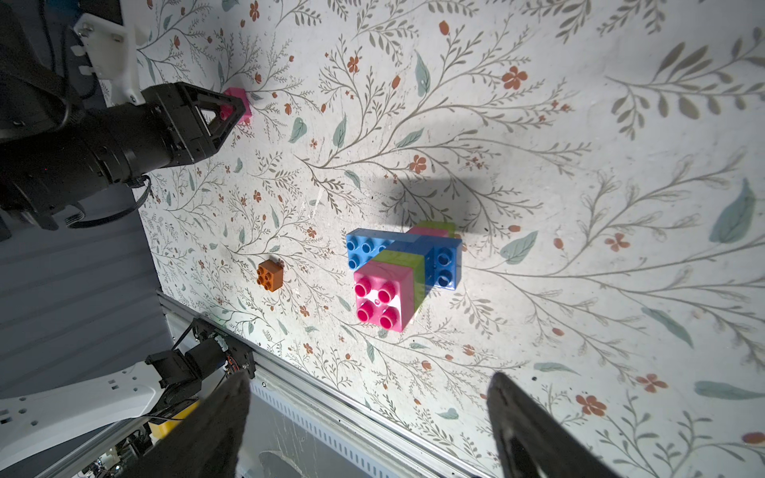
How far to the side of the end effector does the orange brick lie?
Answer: Left: 5.8 inches.
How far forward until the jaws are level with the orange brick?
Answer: 9.9 inches.
